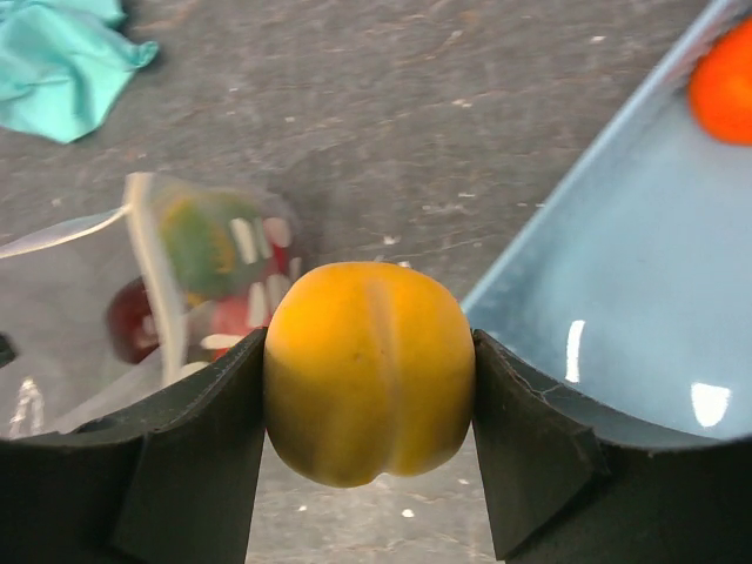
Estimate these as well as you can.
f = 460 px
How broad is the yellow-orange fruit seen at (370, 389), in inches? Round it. 2
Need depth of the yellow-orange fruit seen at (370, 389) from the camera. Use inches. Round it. 4
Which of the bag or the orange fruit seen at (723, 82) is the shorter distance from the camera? bag
